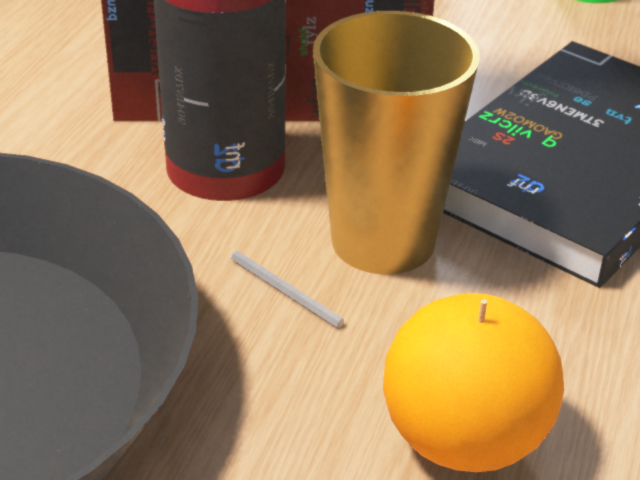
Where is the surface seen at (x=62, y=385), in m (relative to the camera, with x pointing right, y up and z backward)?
(-0.113, -0.064, -0.535)

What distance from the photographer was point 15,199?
60.1 centimetres

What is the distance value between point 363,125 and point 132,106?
203 millimetres

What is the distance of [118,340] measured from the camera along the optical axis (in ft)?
1.831

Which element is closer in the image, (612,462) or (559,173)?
(612,462)

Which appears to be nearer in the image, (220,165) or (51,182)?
(51,182)

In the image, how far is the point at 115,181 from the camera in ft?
2.165

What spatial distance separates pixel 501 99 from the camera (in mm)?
693

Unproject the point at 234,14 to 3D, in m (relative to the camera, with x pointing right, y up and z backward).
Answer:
(-0.041, 0.107, -0.580)

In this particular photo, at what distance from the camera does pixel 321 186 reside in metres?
0.660

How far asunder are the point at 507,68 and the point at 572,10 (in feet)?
0.306

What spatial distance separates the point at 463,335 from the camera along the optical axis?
474mm

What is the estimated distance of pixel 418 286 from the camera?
59.8cm

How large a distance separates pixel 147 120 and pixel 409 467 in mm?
290

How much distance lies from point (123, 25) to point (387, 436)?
0.925 ft

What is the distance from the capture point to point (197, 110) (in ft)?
2.015

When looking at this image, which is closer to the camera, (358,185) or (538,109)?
(358,185)
